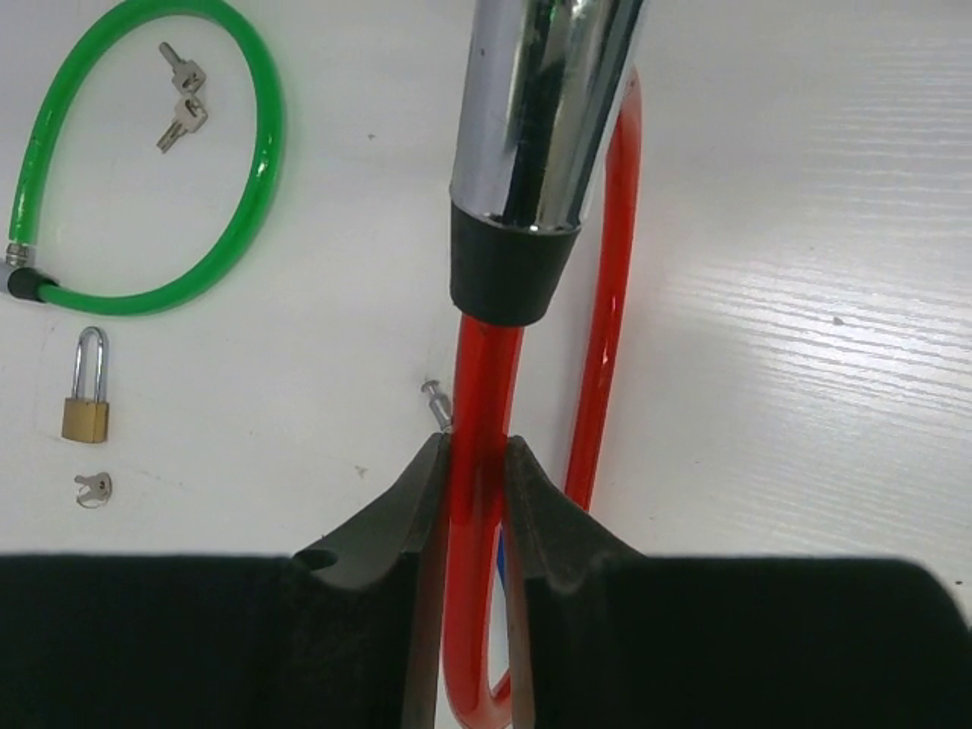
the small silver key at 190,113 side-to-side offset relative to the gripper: 7 inches to the left
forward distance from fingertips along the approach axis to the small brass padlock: 5 inches
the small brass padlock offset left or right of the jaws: 10 inches to the left
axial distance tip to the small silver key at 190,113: 10 inches
